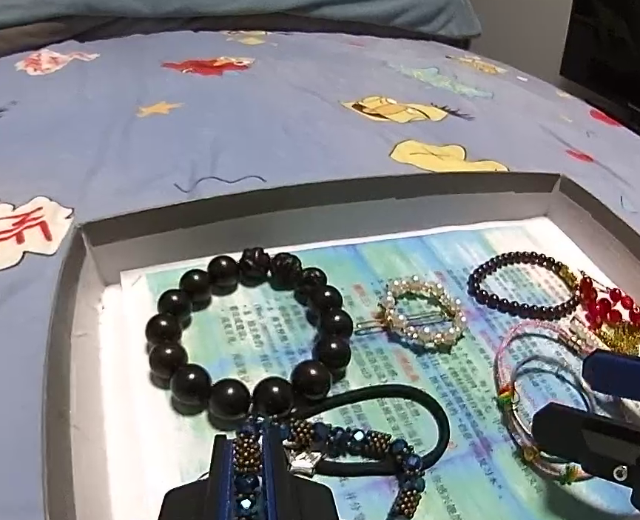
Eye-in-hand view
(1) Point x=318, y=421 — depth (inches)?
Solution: That's 5.7 inches.
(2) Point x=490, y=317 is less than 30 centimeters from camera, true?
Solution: Yes
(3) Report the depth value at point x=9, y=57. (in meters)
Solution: About 0.655 meters from the camera.
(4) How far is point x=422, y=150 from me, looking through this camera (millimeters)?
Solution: The camera is 369 millimeters from point x=422, y=150.
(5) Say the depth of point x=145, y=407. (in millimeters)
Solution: Roughly 145 millimeters from the viewpoint.
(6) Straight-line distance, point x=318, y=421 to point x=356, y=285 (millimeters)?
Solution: Around 81 millimeters.
